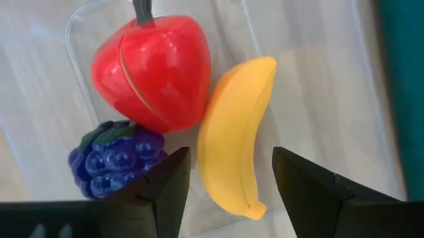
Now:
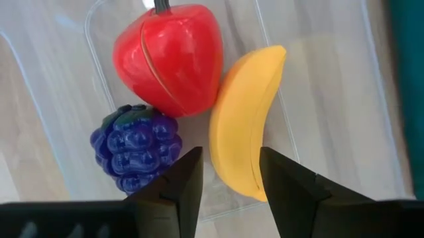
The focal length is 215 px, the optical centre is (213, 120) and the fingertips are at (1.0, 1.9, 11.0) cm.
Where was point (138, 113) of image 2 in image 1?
[120, 130]
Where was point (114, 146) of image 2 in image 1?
[93, 168]
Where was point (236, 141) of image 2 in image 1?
[225, 157]
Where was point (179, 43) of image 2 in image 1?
[162, 57]
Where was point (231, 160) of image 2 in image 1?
[221, 176]
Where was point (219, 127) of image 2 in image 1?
[208, 142]
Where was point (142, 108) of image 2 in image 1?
[124, 125]
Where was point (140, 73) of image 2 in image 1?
[120, 89]
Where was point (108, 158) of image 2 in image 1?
[87, 180]
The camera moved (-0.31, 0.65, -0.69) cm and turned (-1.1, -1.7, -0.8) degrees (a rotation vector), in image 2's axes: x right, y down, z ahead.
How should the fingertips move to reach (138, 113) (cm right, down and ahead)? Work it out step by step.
Same point in image 1: (120, 130)
Lens distortion: small
With the camera's turn undone = (120, 130) rotated by (1.1, 1.7, 0.8) degrees = (127, 125)
Shift in y = 125 - 113 = 12 px
Pixels from centre = 125 - 120 = 5 px
Depth = (focal length × move down - pixels from centre × move ahead) / shift = (215 × 0.65 - 5 × (-0.69)) / 12 = (139.75 - (-3.45)) / 12 = 143.2 / 12 = 11.9 cm
Right of the camera = (x - centre x) × depth / focal length = (138 - 213) × 11.9 / 215 = -4.2 cm
Down from the camera = (y - centre y) × depth / focal length = (113 - 120) × 11.9 / 215 = -0.4 cm
From the fingertips = (right, down, depth) - fingertips = (-4.2, -0.4, 11.9) - (1.0, 1.9, 11.0) = (-5.2, -2.3, 0.9) cm
Is that point where the fingertips would close? no
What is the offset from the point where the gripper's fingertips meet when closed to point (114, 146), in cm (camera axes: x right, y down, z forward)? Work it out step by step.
Same point in image 1: (93, 168)
Lens distortion: small, but there's too little parallax to triangulate reliably
Estimated depth ≈ 11.1 cm
Right of the camera = (x - centre x) × depth / focal length = (114 - 213) × 11.1 / 215 = -5.1 cm
Down from the camera = (y - centre y) × depth / focal length = (146 - 120) × 11.1 / 215 = 1.3 cm
From the fingertips = (right, down, depth) - fingertips = (-5.1, 1.3, 11.1) - (1.0, 1.9, 11.0) = (-6.1, -0.6, 0.1) cm
Is that point where the fingertips would close? no
